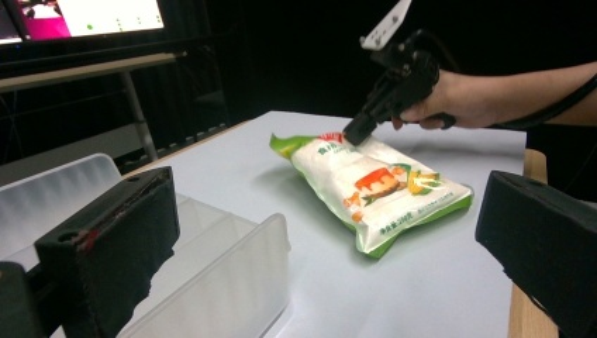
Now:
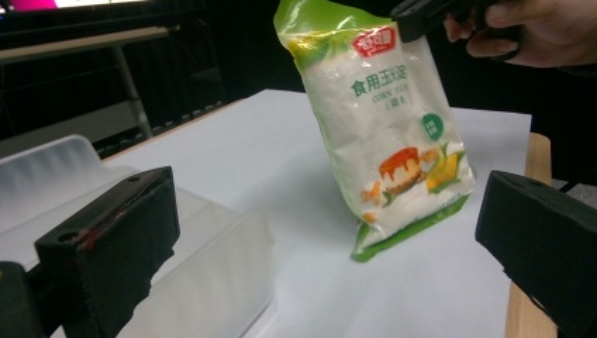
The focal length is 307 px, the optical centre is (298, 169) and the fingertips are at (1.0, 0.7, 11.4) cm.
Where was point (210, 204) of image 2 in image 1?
[227, 216]
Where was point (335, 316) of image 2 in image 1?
[348, 316]
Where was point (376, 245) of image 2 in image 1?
[380, 248]
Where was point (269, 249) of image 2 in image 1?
[285, 255]
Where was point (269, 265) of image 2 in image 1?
[286, 269]
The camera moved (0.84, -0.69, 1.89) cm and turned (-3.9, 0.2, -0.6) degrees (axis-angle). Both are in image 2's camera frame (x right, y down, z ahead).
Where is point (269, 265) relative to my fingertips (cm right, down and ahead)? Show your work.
Same point in image 1: (286, 269)
Lens distortion: small
Without the rotation = (286, 269) rotated by (3.9, -0.2, 0.6) degrees = (284, 246)
Parallax in y = 246 − 265 = -19 px
Pixels from centre = 246 − 169 = 77 px
Depth = (focal length × move down − pixels from centre × move ahead) ÷ parallax = (307 × (-0.69) − 77 × 1.89) ÷ (-19) = (-211.83 − 145.53) ÷ (-19) = -357.36 ÷ (-19) = 18.8 cm
Right of the camera = (x − centre x) × depth ÷ focal length = (269 − 298) × 18.8 ÷ 307 = -1.8 cm
Down from the camera = (y − centre y) × depth ÷ focal length = (265 − 169) × 18.8 ÷ 307 = 5.9 cm
From the fingertips = (right, down, depth) − fingertips = (-1.8, 5.9, 18.8) − (1.0, 0.7, 11.4) = (-2.8, 5.2, 7.4) cm
If I closed now, would that point be between the fingertips? no
